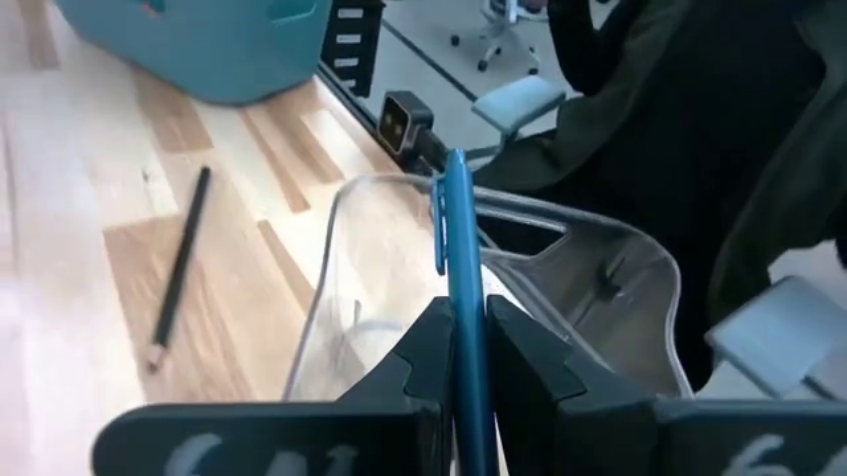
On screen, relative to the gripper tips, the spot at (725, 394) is lower.
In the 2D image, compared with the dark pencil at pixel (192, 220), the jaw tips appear lower.
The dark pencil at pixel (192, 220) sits 0.263 m from the gripper's fingertips.
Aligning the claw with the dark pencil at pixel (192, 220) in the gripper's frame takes 0.177 m to the left and 0.033 m down.
